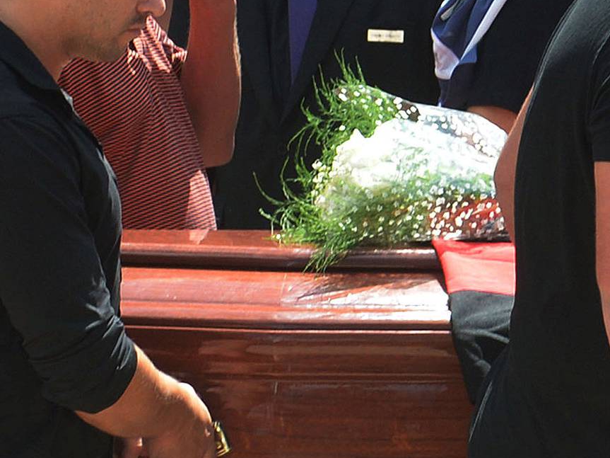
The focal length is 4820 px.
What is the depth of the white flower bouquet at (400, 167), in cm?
700.8
